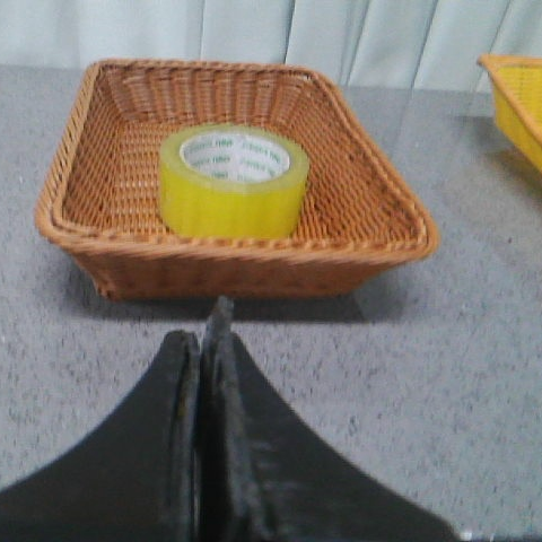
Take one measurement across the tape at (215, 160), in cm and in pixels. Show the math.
Actual span ≈ 10.1 cm
Opposite edges: (161, 179), (305, 183)
Span in pixels = √((305 - 161)² + (183 - 179)²) = 144 px
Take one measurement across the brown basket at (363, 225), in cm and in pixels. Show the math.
Actual span ≈ 24.1 cm
Opposite edges: (46, 179), (401, 179)
Span in pixels = 401 - 46 = 355 px
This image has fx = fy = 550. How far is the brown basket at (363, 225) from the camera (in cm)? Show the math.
Depth = focal length · actual span / span in pixels = 550 · 24.1 / 355 = 37.3 cm
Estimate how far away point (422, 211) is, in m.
0.352
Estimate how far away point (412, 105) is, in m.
0.721
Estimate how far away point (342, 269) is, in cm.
32.5
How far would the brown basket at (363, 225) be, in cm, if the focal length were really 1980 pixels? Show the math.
Depth = focal length · actual span / span in pixels = 1980 · 24.1 / 355 = 134.4 cm
